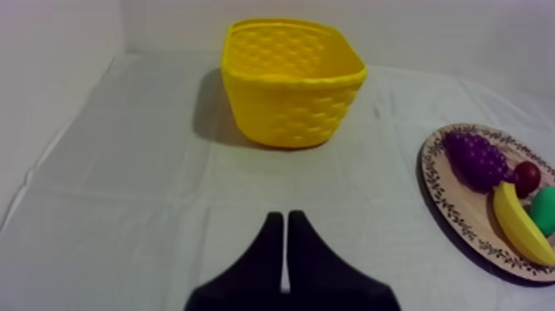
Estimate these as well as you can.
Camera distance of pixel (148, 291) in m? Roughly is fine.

~0.27 m

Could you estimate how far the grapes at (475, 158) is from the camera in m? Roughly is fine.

~0.39 m

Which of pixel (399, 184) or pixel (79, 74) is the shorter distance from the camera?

pixel (399, 184)

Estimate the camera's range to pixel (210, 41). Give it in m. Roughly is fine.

~0.65 m

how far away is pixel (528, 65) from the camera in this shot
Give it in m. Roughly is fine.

~0.64 m

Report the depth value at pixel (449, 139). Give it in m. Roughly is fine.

~0.45 m

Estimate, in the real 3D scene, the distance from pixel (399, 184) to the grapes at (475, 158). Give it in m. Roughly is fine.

~0.12 m

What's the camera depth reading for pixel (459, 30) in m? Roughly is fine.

~0.60 m

